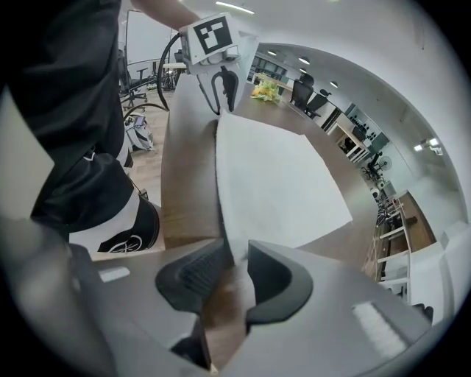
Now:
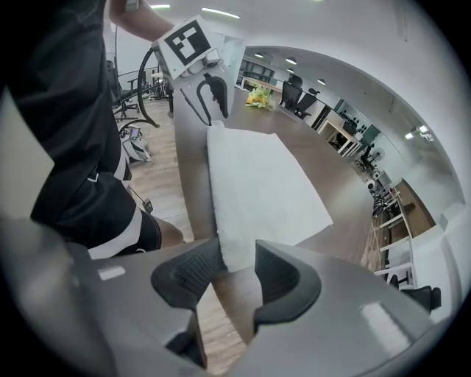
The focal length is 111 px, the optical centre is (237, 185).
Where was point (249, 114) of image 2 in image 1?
[256, 106]
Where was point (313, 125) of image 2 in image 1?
[322, 126]
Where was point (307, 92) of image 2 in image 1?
[318, 93]
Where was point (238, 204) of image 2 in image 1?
[220, 195]
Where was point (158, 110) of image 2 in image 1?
[166, 100]
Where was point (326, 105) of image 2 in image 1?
[336, 108]
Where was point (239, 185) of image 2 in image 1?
[225, 174]
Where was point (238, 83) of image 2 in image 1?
[249, 79]
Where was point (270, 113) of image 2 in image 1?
[278, 108]
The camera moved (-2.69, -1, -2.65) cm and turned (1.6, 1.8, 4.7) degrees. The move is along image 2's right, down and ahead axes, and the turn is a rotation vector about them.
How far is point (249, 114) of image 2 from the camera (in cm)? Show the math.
Same point in image 1: (256, 106)
Lens distortion: too large to triangulate
Estimated depth ≈ 41.4 cm
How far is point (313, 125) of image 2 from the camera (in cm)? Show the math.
Same point in image 1: (322, 126)
Lens distortion: too large to triangulate
Estimated depth ≈ 226.2 cm
